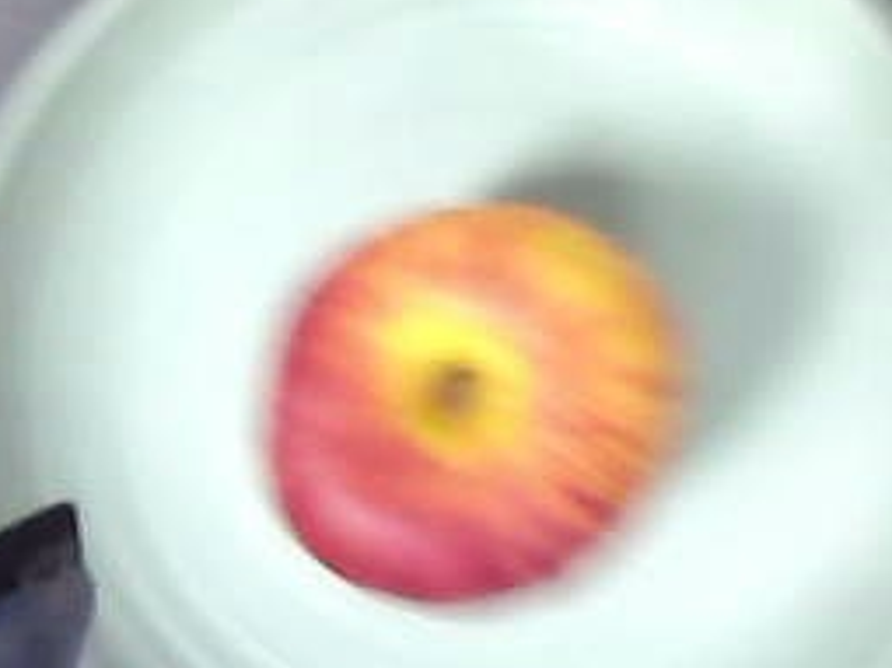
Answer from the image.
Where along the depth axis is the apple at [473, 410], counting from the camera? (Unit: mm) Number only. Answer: 245
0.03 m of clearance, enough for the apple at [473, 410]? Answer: Nope
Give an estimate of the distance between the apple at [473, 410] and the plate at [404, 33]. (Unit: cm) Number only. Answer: 9.0
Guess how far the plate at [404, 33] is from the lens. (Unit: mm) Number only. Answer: 301
